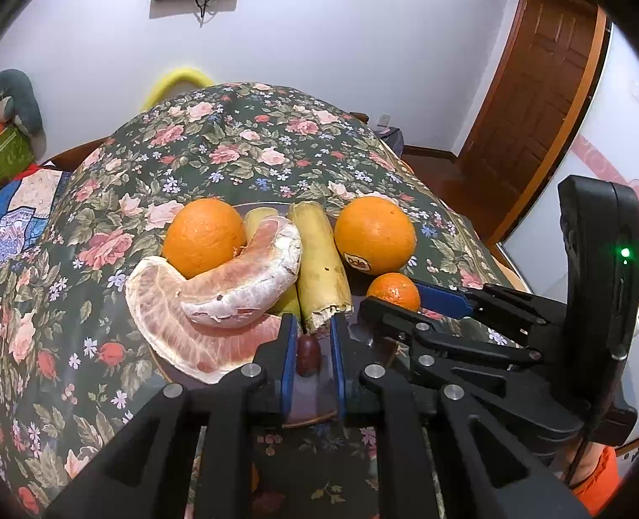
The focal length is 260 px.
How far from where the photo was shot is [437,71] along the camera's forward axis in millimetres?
1304

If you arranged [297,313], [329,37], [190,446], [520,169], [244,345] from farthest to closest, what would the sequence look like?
1. [520,169]
2. [329,37]
3. [297,313]
4. [244,345]
5. [190,446]

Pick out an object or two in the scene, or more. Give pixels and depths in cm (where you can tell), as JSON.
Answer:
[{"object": "small dark red fruit", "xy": [308, 355], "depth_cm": 15.1}, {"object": "dark round plate", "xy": [312, 409], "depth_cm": 13.4}, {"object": "wooden door", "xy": [538, 91]}]

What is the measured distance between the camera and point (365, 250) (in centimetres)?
17.2

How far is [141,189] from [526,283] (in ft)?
4.928

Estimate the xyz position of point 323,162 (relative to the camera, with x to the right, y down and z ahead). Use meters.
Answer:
(0.005, -0.139, 0.351)

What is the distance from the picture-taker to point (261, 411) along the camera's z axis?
2.52 inches

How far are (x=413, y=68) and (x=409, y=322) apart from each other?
1.793 metres

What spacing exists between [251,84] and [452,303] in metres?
0.587

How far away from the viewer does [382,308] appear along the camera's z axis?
5.79 inches

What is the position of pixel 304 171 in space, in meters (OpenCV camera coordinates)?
(-0.020, -0.119, 0.335)

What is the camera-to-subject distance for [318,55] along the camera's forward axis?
3.483 ft

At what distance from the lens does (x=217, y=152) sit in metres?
0.330

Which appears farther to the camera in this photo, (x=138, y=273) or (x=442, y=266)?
(x=442, y=266)

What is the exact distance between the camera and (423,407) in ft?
0.209

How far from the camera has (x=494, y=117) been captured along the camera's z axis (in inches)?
57.32

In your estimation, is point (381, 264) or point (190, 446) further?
point (381, 264)

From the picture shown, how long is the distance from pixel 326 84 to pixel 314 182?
1.282 m
